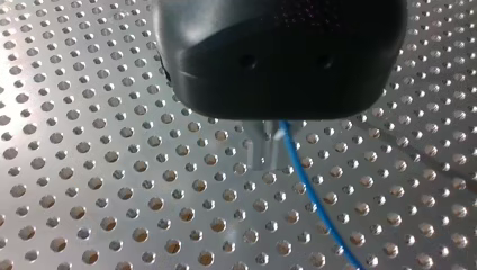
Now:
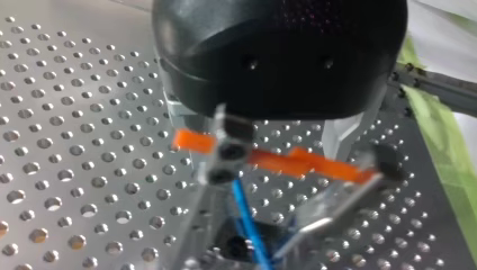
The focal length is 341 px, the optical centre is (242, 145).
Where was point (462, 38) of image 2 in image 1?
out of view
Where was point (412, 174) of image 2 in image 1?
out of view
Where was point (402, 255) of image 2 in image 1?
out of view
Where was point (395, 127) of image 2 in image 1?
out of view
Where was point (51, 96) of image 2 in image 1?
out of view
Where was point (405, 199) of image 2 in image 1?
out of view
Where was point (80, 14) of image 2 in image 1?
out of view
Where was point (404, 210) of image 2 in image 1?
out of view
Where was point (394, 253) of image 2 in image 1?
out of view
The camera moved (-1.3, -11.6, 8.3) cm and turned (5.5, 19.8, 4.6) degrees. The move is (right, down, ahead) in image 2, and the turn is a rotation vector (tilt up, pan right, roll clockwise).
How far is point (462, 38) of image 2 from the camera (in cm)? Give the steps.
Match in image 1: out of view, so can't triangulate
Estimated depth ≈ 54.7 cm
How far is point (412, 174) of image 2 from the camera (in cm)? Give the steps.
Match in image 1: out of view, so can't triangulate
Estimated depth ≈ 31.0 cm
